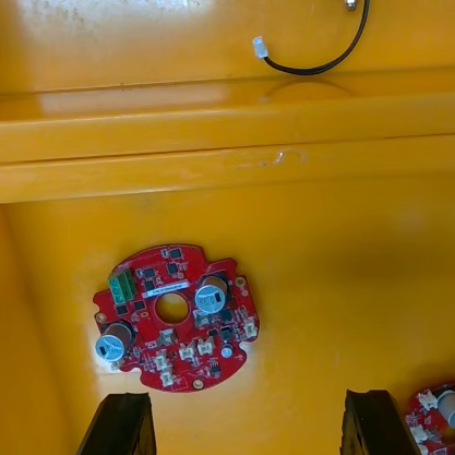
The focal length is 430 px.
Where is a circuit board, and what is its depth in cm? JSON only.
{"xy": [199, 350], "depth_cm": 24.6}
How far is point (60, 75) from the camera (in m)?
0.209
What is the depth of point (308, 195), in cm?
23.0
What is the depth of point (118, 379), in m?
0.270
